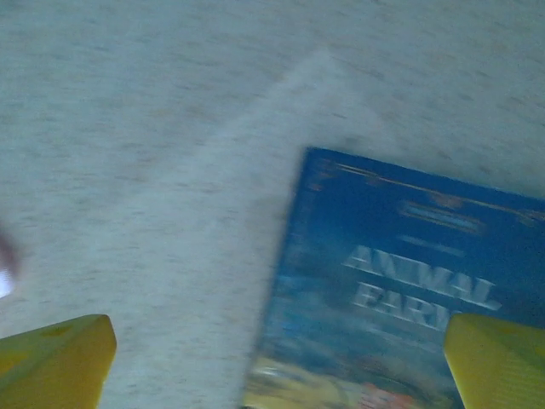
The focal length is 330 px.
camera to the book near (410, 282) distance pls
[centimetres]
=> 17.0
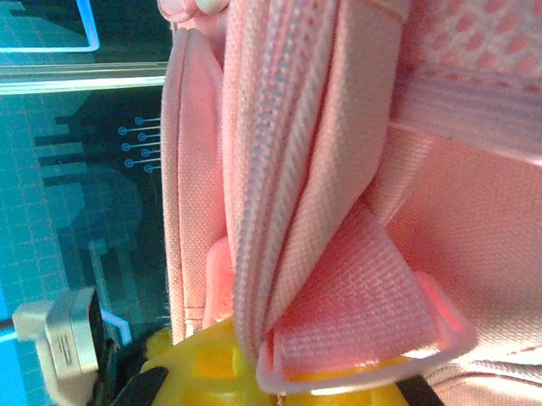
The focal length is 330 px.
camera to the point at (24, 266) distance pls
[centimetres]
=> 66.3
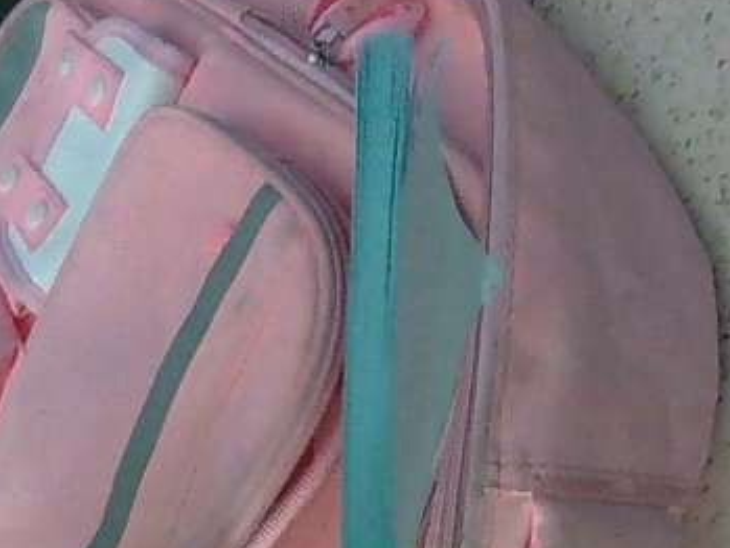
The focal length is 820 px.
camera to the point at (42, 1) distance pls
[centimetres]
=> 40.2
